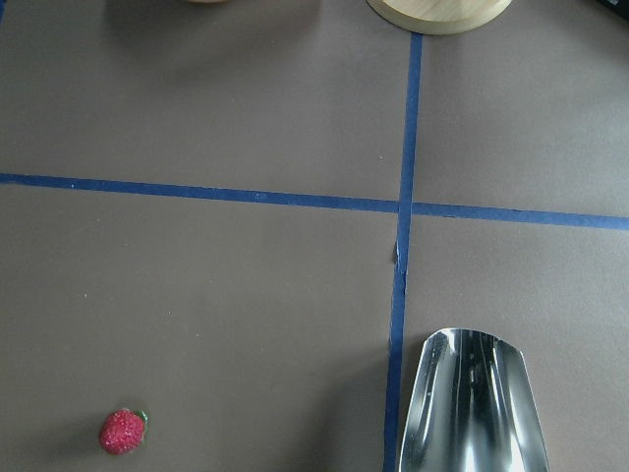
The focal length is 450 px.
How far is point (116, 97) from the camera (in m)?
0.407
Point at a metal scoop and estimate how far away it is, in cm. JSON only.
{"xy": [473, 422], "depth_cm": 31.6}
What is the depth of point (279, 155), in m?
0.385
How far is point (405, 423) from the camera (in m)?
0.338
